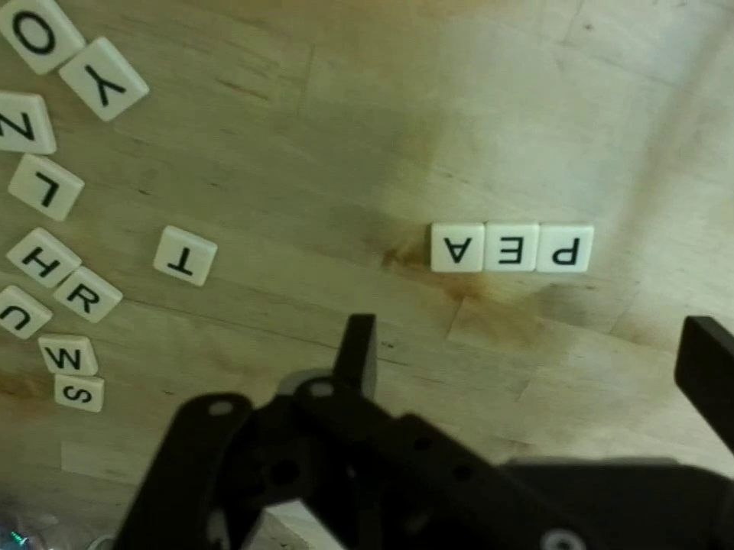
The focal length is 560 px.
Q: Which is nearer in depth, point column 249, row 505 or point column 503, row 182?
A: point column 249, row 505
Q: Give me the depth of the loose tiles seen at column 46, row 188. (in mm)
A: 199
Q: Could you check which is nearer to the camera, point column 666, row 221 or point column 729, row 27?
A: point column 729, row 27
